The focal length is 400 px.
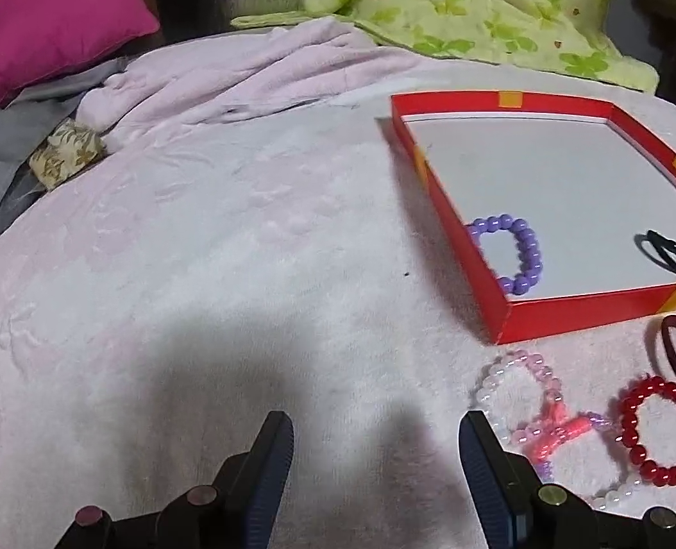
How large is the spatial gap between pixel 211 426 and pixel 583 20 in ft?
3.272

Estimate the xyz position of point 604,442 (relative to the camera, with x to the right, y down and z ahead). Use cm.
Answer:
(12.1, 7.4, 13.7)

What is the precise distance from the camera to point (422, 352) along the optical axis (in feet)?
0.606

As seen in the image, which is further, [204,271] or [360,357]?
[204,271]

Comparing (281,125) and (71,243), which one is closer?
(71,243)

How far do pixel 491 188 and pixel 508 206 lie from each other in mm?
22

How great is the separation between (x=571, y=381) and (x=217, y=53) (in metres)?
0.576

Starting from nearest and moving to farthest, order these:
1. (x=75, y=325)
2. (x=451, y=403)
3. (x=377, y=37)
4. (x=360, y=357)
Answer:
1. (x=451, y=403)
2. (x=360, y=357)
3. (x=75, y=325)
4. (x=377, y=37)

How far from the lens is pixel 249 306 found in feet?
0.708

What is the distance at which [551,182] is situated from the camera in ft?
0.879

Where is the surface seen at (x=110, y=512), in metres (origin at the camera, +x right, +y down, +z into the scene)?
(-0.112, 0.108, 0.139)

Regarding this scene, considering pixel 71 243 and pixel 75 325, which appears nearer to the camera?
pixel 75 325

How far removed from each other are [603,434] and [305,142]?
0.325 metres

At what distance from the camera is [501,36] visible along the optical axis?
2.007 feet

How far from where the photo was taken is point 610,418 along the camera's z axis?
144mm

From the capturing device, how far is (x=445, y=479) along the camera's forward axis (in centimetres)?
14.0

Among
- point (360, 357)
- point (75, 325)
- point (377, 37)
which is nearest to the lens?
point (360, 357)

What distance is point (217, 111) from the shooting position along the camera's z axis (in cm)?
47.5

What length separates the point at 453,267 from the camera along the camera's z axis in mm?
224

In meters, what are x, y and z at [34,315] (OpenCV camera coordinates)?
(-0.242, 0.024, 0.242)

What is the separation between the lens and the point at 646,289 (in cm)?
15.6

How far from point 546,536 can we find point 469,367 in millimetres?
118

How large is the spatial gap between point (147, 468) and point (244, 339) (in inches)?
3.30
